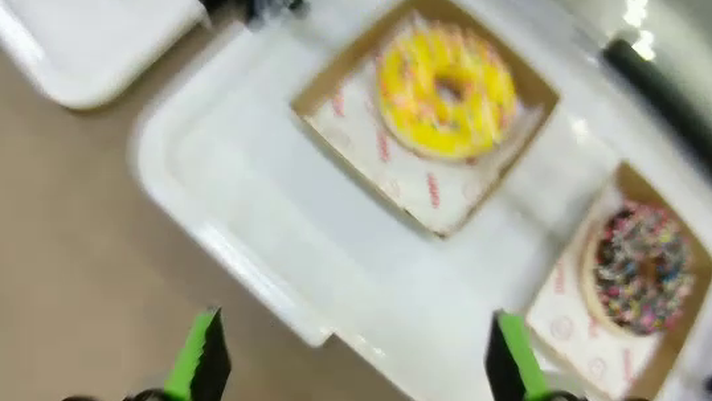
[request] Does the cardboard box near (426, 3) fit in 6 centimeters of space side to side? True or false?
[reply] False.
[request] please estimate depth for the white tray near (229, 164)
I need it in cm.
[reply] 31.3 centimeters.
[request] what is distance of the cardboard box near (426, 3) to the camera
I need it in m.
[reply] Somewhere near 0.331 meters.
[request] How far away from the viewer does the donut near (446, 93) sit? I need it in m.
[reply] Approximately 0.311 meters.
